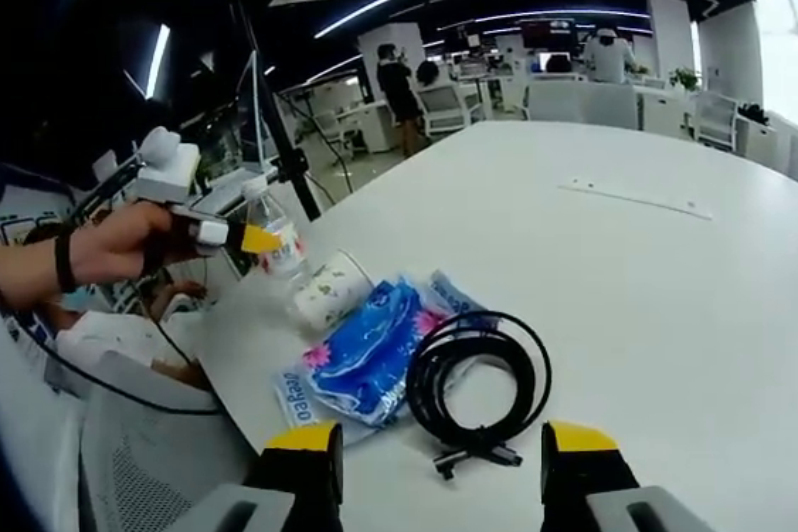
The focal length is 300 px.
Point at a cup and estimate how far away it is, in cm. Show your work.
Position in the image: (339, 287)
Opposite edges: (313, 273), (348, 313)
Span in the image = sqrt((348 - 313)^2 + (313 - 273)^2) = 53 px
Physical span: about 5.9 cm
Depth = focal length * physical span / span in the image = 300 * 5.9 / 53 = 33.4 cm
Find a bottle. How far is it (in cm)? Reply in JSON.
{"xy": [282, 264], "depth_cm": 31.4}
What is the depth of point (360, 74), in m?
4.23
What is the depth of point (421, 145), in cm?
341.9
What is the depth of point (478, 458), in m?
0.19
